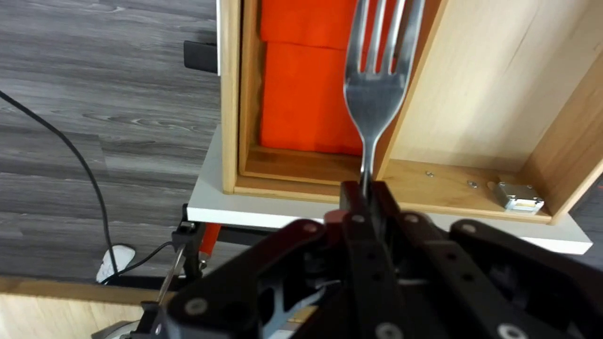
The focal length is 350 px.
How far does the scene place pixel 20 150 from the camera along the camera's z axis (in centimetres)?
131.4

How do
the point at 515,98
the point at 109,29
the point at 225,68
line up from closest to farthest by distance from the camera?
the point at 225,68 < the point at 515,98 < the point at 109,29

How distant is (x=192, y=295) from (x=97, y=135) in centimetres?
140.2

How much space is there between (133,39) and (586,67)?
1.123 m

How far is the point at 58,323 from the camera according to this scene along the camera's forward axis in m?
0.352

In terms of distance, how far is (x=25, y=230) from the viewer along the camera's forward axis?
157.3 centimetres

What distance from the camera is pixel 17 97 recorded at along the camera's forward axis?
117.9 centimetres

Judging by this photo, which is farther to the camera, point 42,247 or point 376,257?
point 42,247

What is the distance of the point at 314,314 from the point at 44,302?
36.1 cm

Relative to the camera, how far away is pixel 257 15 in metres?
0.318

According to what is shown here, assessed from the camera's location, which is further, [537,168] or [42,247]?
[42,247]

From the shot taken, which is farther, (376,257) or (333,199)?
(333,199)

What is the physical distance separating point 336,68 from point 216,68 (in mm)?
778

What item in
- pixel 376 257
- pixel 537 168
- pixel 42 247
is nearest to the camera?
pixel 376 257

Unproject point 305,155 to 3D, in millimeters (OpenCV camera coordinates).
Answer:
(2, -17, 406)

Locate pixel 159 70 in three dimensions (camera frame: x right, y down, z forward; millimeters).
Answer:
(-471, -327, 1128)

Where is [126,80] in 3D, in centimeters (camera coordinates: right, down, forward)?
(-58.8, -29.9, 115.0)

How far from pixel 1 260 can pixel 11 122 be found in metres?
0.879

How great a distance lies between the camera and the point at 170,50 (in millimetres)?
1088

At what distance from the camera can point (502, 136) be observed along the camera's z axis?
41.7 centimetres

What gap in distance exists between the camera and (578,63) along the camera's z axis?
361mm

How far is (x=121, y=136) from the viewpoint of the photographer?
1.278 m

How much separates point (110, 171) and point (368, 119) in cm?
145.9
